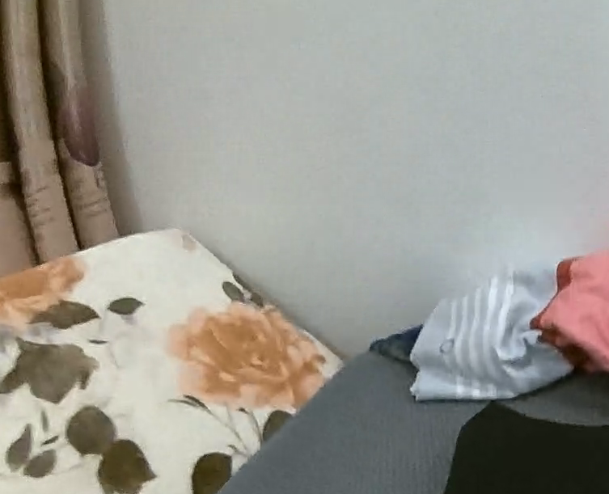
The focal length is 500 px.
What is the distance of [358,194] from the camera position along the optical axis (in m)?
0.61

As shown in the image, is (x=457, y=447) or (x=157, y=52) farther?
(x=157, y=52)

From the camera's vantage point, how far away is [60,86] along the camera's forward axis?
72.3 cm

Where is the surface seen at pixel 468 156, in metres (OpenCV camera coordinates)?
(0.174, -0.104, 0.522)

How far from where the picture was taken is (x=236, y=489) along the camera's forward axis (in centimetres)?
36.6

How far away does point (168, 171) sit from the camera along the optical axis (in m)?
0.78

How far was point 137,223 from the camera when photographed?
85.4cm

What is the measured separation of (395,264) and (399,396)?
0.20m

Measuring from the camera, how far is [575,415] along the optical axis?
0.34 meters

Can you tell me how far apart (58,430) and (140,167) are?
53.5 centimetres

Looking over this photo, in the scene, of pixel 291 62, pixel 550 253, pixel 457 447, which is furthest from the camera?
pixel 291 62

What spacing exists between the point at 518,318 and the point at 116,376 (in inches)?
14.77

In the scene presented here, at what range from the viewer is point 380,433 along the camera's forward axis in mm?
396

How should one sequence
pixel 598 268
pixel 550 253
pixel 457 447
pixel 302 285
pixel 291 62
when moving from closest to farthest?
pixel 457 447, pixel 598 268, pixel 550 253, pixel 291 62, pixel 302 285

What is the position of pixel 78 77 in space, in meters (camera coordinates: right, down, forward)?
(-0.390, -0.298, 0.747)

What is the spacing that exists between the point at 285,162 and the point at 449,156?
0.22 m

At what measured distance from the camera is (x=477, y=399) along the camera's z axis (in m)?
0.41

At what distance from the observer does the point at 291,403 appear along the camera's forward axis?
1.592 ft

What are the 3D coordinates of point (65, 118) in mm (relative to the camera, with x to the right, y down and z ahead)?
(-397, -225, 731)

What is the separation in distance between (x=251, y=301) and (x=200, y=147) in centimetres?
25.9

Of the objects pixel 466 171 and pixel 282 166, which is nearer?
pixel 466 171

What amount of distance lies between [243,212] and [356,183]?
0.19 m

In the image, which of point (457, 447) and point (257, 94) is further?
point (257, 94)
